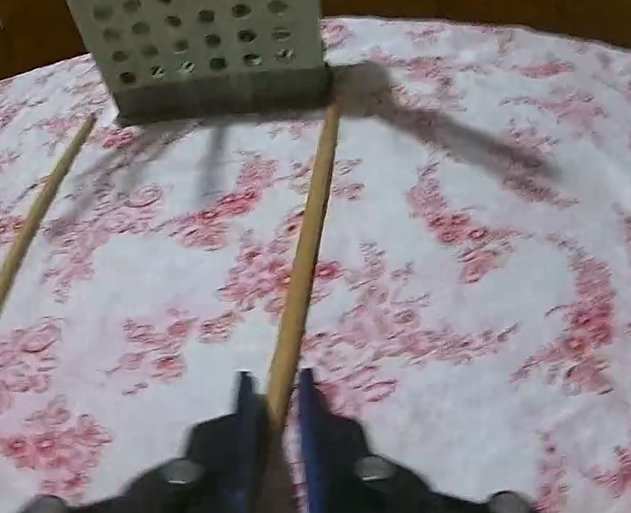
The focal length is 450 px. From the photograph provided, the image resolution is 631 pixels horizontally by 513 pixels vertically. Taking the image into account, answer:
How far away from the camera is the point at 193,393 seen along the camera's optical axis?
0.132m

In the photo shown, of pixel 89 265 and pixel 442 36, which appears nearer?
pixel 89 265

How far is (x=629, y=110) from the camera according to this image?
0.233 metres

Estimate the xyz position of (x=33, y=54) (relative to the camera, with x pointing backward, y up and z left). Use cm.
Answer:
(-132.5, 80.1, 106.0)

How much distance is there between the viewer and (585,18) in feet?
3.646

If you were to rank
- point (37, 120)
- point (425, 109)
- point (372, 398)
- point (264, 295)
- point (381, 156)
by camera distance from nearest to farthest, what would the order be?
point (372, 398)
point (264, 295)
point (381, 156)
point (425, 109)
point (37, 120)

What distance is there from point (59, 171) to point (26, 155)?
0.050 metres

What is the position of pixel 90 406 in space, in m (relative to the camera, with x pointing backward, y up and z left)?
(-0.130, -0.050, 0.075)

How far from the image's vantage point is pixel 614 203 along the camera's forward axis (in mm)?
175

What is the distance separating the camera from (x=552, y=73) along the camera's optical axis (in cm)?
26.0

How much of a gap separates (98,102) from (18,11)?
59.69 inches

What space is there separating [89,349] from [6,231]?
10.5cm

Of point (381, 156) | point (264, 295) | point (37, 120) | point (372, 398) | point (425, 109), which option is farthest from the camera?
point (37, 120)

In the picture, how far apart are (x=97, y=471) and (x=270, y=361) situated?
6.7 cm

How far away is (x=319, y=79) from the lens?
0.747ft

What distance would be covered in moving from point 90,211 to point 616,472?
24.0 cm

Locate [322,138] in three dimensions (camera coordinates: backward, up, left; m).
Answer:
(-0.215, 0.059, -0.004)

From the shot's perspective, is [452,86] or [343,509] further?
[452,86]

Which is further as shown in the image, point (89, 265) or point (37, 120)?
point (37, 120)

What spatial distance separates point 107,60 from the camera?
212 mm

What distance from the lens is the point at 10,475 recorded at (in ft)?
0.367

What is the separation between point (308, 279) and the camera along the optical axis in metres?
0.158

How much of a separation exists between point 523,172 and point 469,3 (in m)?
1.296
